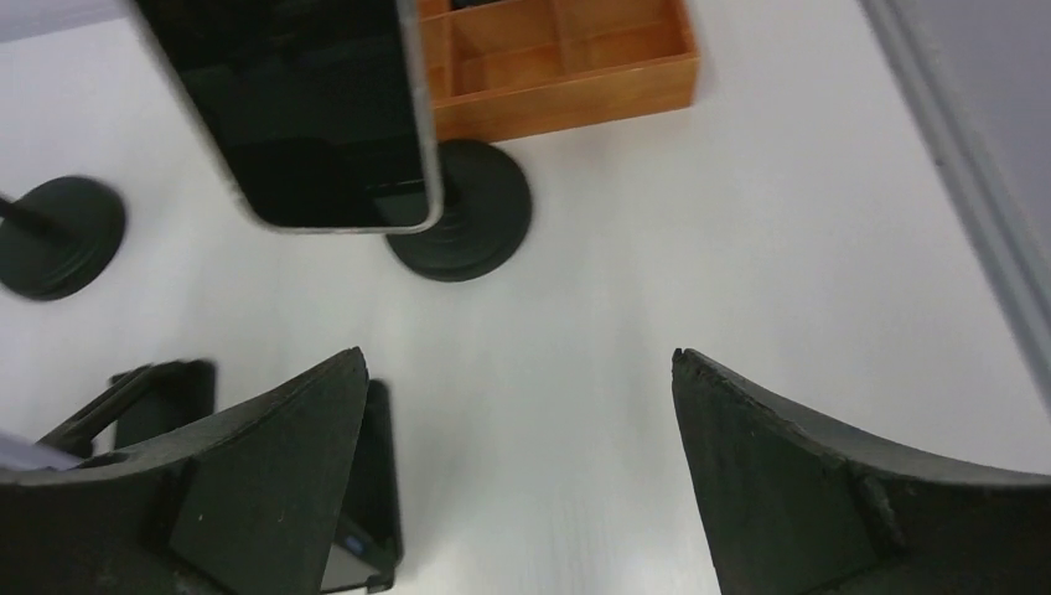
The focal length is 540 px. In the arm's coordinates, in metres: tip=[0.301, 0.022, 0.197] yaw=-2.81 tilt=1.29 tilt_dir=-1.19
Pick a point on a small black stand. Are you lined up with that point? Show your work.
Small black stand: at (476, 236)
Where the gripper would land if lowered vertically: (568, 449)
Offset right in the picture ≈ -0.058 m
Offset up in the picture ≈ 0.139 m
Picture right, in the arm's axes = (cos(yaw), sin(yaw)) = (cos(-2.81), sin(-2.81)) = (-0.946, -0.326)
Picture up, in the arm's axes = (-sin(yaw), cos(yaw)) = (0.326, -0.946)
Move = offset right × picture right + offset up × picture up = -0.058 × (-0.946, -0.326) + 0.139 × (0.326, -0.946) = (0.100, -0.113) m
Target = tip + move = (0.301, 0.022) + (0.100, -0.113) = (0.401, -0.091) m
Length of the move = √(0.100² + (-0.113)²) = 0.151 m
Lined up (within 0.02 m)? 0.151 ≥ 0.02, so no
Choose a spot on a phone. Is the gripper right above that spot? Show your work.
Phone: at (296, 71)
Where the gripper would land if lowered vertically: (568, 449)
Offset right in the picture ≈ -0.063 m
Offset up in the picture ≈ 0.083 m
Picture right, in the arm's axes = (cos(yaw), sin(yaw)) = (cos(-2.81), sin(-2.81)) = (-0.946, -0.326)
Picture up, in the arm's axes = (-sin(yaw), cos(yaw)) = (0.326, -0.946)
Move = offset right × picture right + offset up × picture up = -0.063 × (-0.946, -0.326) + 0.083 × (0.326, -0.946) = (0.087, -0.058) m
Target = tip + move = (0.301, 0.022) + (0.087, -0.058) = (0.388, -0.036) m
Length of the move = √(0.087² + (-0.058)²) = 0.105 m
Lined up (within 0.02 m)? 0.105 ≥ 0.02, so no
